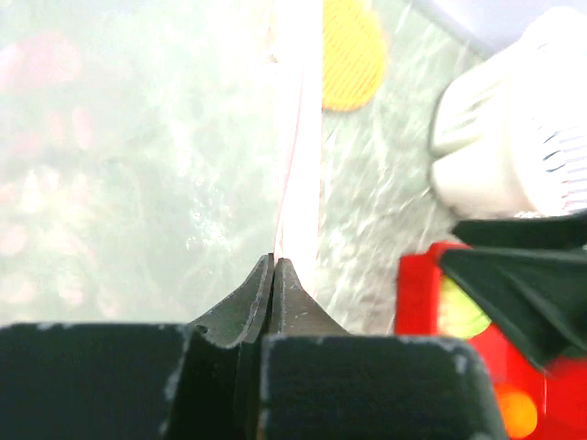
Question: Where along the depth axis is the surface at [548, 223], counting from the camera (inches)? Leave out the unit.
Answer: 10.2

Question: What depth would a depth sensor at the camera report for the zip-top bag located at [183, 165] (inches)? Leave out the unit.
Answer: 15.2

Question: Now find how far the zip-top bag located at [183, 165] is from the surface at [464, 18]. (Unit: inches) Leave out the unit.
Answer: 23.6

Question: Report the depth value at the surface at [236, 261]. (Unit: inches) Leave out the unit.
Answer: 15.9

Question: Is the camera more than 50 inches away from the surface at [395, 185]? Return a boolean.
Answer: False

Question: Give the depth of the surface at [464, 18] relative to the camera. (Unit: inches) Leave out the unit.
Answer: 25.8

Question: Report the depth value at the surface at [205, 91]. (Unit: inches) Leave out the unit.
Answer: 16.0

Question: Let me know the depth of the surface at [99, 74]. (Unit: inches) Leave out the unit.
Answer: 13.9

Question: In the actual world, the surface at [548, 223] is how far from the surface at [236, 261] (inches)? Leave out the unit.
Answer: 11.5

